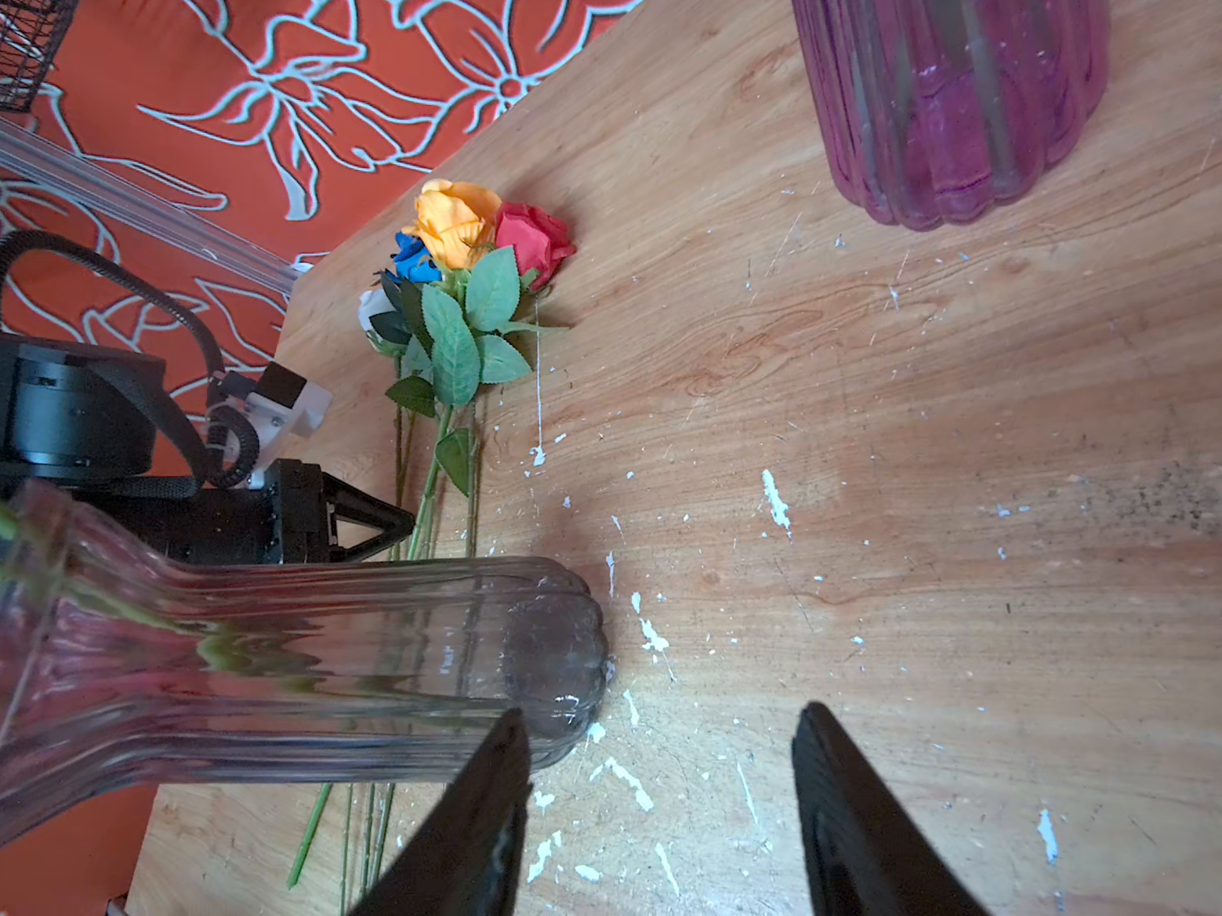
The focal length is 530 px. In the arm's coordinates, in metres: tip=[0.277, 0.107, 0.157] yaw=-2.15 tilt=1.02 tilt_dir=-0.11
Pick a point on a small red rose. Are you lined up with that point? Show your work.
Small red rose: at (529, 228)
Spot straight below the gripper: (881, 692)
Error right in the image ≈ -0.177 m
Error up in the image ≈ 0.268 m
Image right, in the arm's axes = (cos(yaw), sin(yaw)) = (cos(-2.15), sin(-2.15)) = (-0.547, -0.837)
Image up, in the arm's axes = (-sin(yaw), cos(yaw)) = (0.837, -0.547)
Move = error right × image right + error up × image up = -0.177 × (-0.547, -0.837) + 0.268 × (0.837, -0.547) = (0.321, 0.002) m
New position = tip + move = (0.277, 0.107) + (0.321, 0.002) = (0.598, 0.109) m
Length of the move = √(0.321² + 0.002²) = 0.321 m
Lined up (within 0.02 m)? 0.321 ≥ 0.02, so no
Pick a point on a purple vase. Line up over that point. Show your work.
Purple vase: at (958, 68)
Spot straight below the gripper: (881, 692)
Error right in the image ≈ 0.074 m
Error up in the image ≈ 0.185 m
Image right, in the arm's axes = (cos(yaw), sin(yaw)) = (cos(-2.15), sin(-2.15)) = (-0.547, -0.837)
Image up, in the arm's axes = (-sin(yaw), cos(yaw)) = (0.837, -0.547)
Move = error right × image right + error up × image up = 0.074 × (-0.547, -0.837) + 0.185 × (0.837, -0.547) = (0.114, -0.163) m
New position = tip + move = (0.277, 0.107) + (0.114, -0.163) = (0.391, -0.056) m
Length of the move = √(0.114² + (-0.163)²) = 0.199 m
Lined up before the move (within 0.02 m)? 0.199 ≥ 0.02, so no
